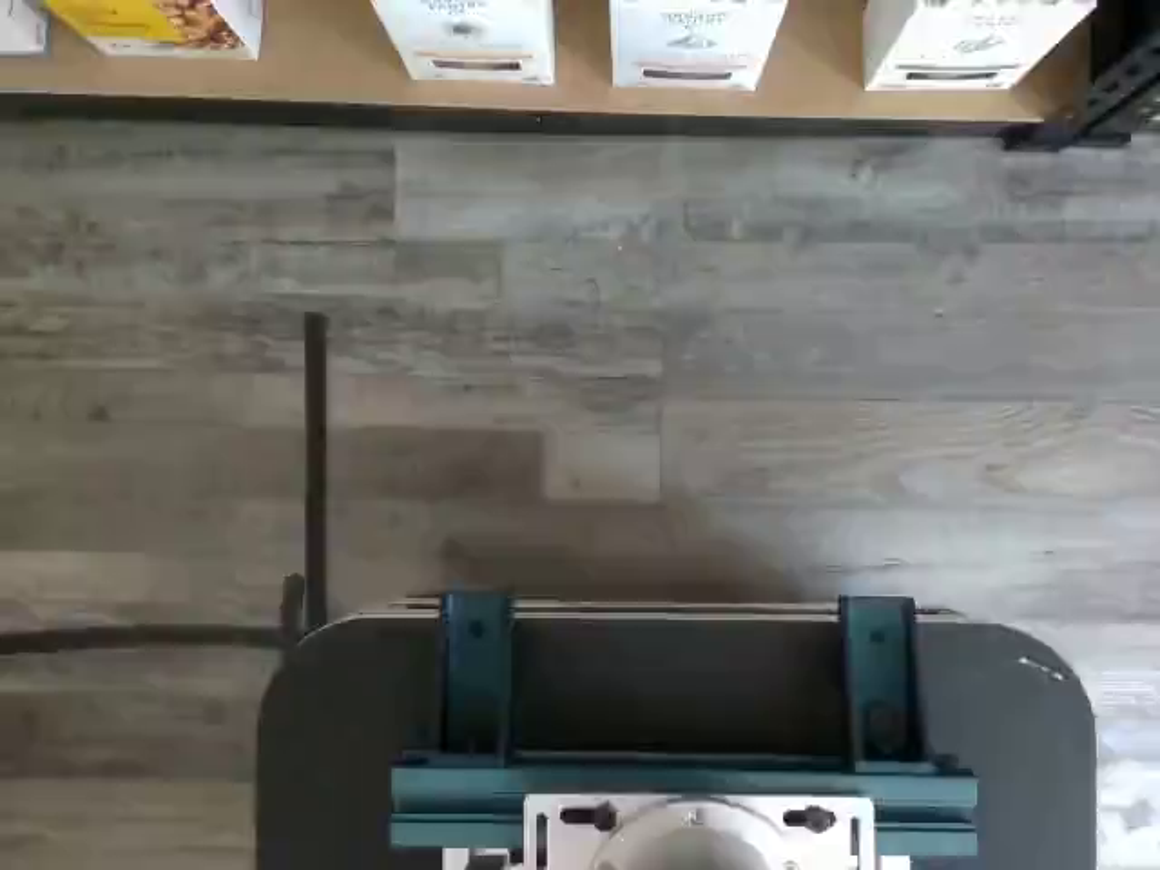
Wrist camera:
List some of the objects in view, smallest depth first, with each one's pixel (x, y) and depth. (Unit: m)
1. white box: [908, 44]; 0.805 m
2. white box: [698, 44]; 0.813 m
3. wooden shelf: [314, 51]; 0.928 m

